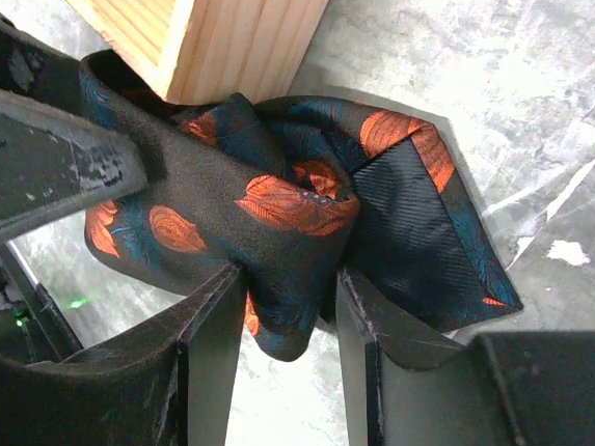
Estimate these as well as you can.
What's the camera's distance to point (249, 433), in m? approximately 0.211 m
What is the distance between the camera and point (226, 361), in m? approximately 0.115 m
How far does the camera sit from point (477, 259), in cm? approximately 11.9 cm
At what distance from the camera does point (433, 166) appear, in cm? approximately 12.1 cm
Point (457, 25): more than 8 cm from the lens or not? yes
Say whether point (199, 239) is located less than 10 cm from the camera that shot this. no
